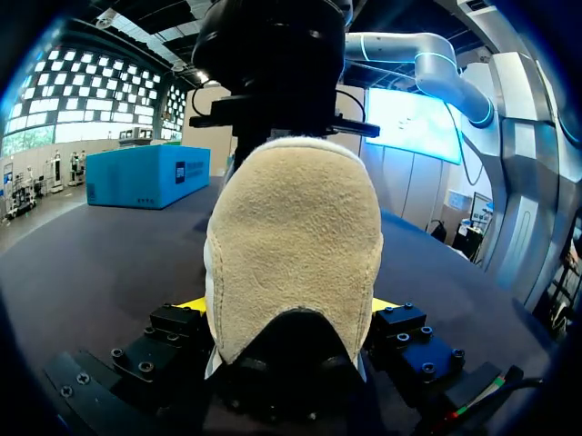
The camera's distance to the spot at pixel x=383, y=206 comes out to 2.25 m.
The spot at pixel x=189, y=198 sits 0.47 m from the camera.
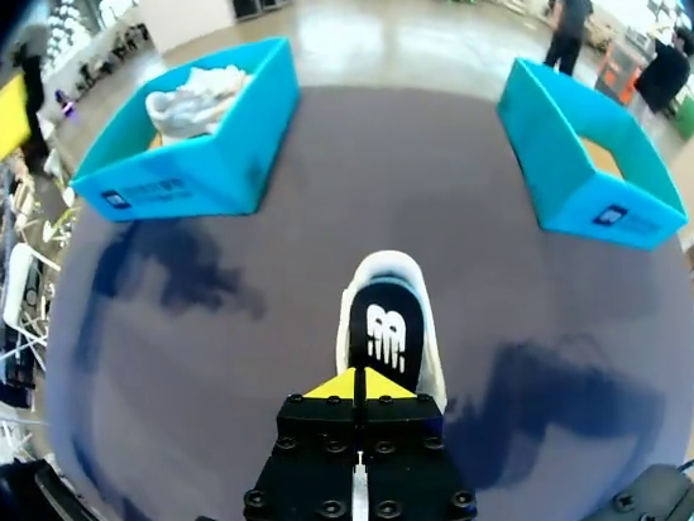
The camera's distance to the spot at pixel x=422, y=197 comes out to 0.34 m.
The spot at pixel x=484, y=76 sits 0.49 m from the camera.
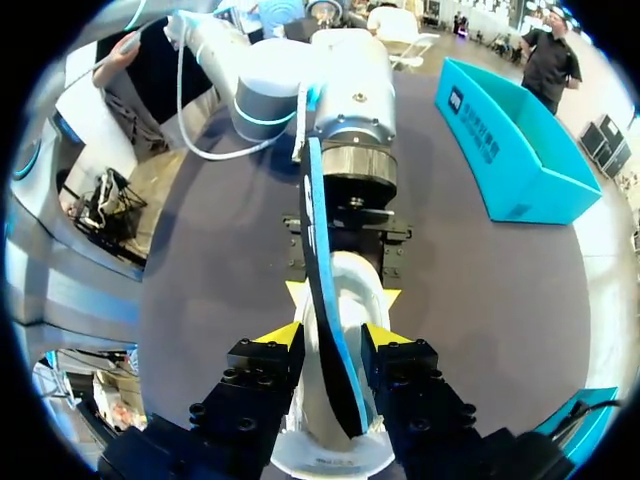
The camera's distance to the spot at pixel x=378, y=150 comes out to 0.14 m.
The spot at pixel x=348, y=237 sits 0.28 m from the camera.
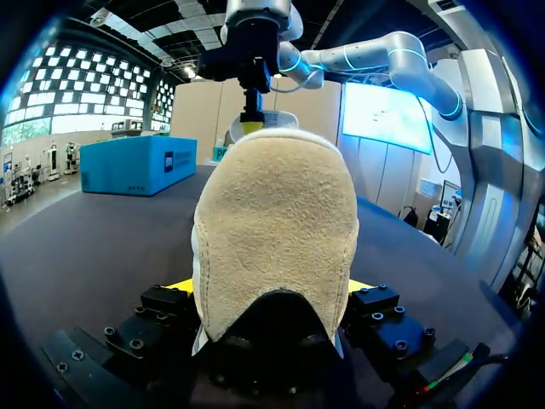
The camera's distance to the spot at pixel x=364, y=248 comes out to 0.24 m.
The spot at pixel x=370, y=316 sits 0.06 m from the camera.
